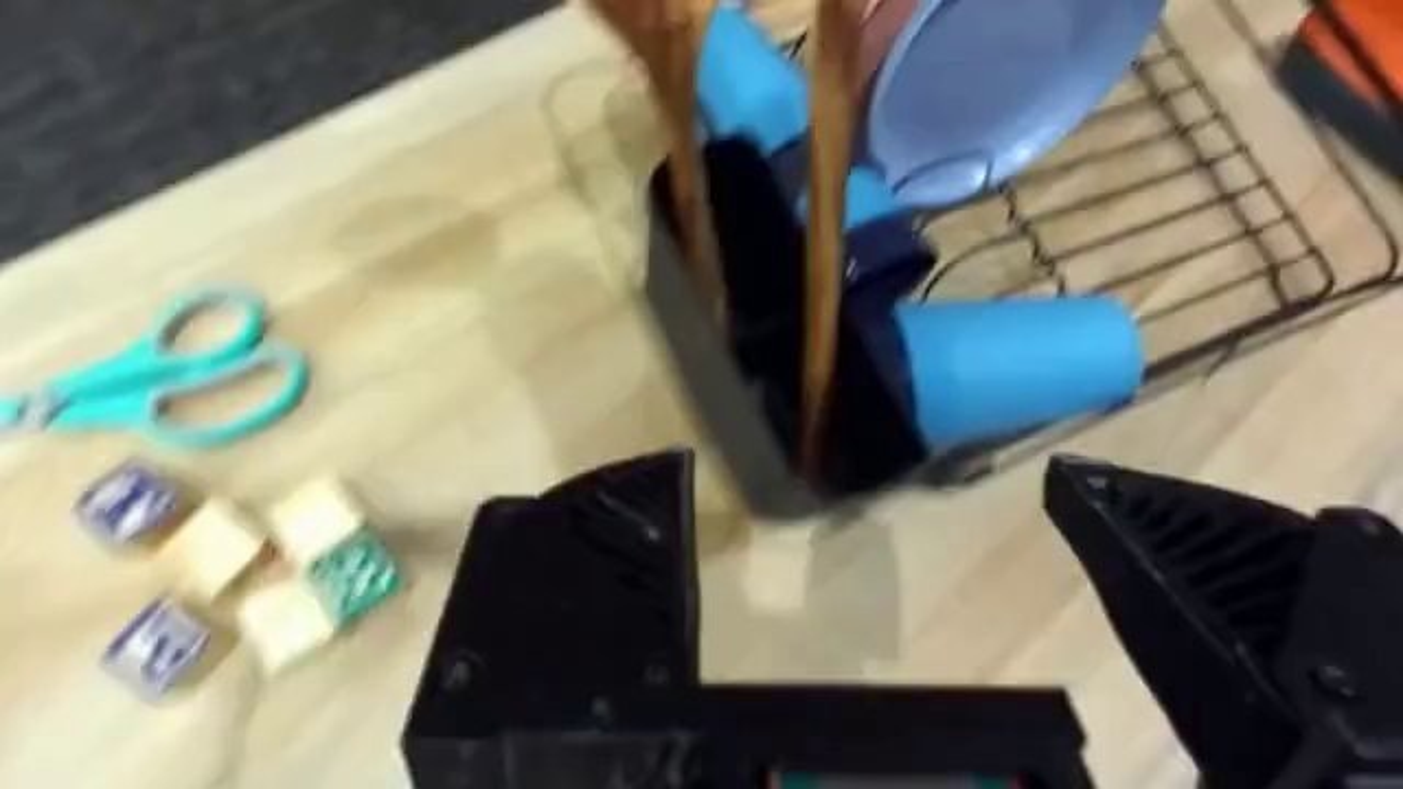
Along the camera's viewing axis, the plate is 17.1 in out.
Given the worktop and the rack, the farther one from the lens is the rack.
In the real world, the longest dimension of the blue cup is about 4.1 in.
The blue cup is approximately 2.3 in in width.
